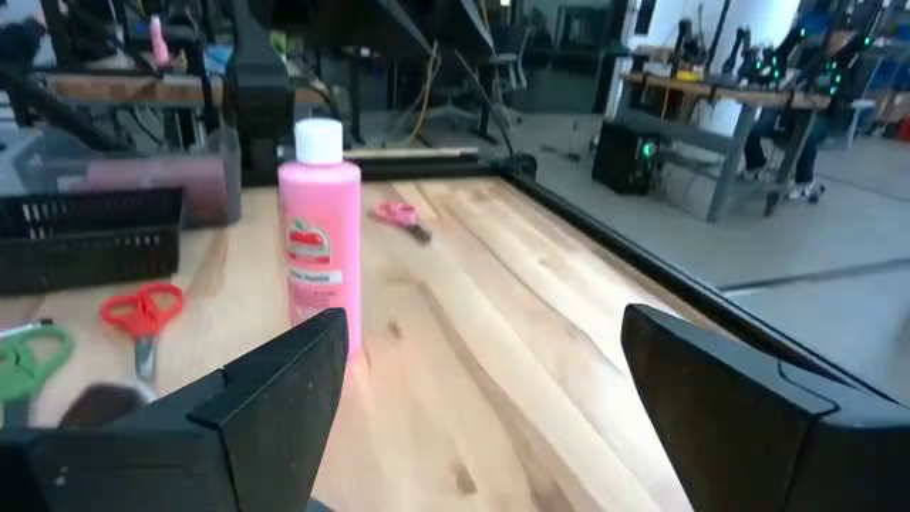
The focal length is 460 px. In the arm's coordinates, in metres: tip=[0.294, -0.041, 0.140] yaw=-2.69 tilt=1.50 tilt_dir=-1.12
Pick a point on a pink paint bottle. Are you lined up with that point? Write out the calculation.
Pink paint bottle: at (317, 178)
Going straight down, the gripper lands: below the picture
Error right in the picture: about -0.088 m
Error up in the picture: about 0.167 m
Picture right, in the arm's axes = (cos(yaw), sin(yaw)) = (cos(-2.69), sin(-2.69)) = (-0.900, -0.436)
Picture up, in the arm's axes = (-sin(yaw), cos(yaw)) = (0.436, -0.900)
Move = error right * picture right + error up * picture up = -0.088 * (-0.900, -0.436) + 0.167 * (0.436, -0.900) = (0.152, -0.112) m
New position = tip + move = (0.294, -0.041) + (0.152, -0.112) = (0.446, -0.153) m
Length of the move = sqrt(0.152^2 + (-0.112)^2) = 0.189 m
Lined up (within 0.02 m)? 0.189 >= 0.02, so no
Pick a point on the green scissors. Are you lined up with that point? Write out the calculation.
Green scissors: at (26, 371)
Going straight down, the gripper lands: below the picture
Error right in the picture: about -0.276 m
Error up in the picture: about 0.138 m
Picture right, in the arm's axes = (cos(yaw), sin(yaw)) = (cos(-2.69), sin(-2.69)) = (-0.900, -0.436)
Picture up, in the arm's axes = (-sin(yaw), cos(yaw)) = (0.436, -0.900)
Move = error right * picture right + error up * picture up = -0.276 * (-0.900, -0.436) + 0.138 * (0.436, -0.900) = (0.309, -0.004) m
New position = tip + move = (0.294, -0.041) + (0.309, -0.004) = (0.603, -0.045) m
Length of the move = sqrt(0.309^2 + (-0.004)^2) = 0.309 m
Lined up (within 0.02 m)? 0.309 >= 0.02, so no
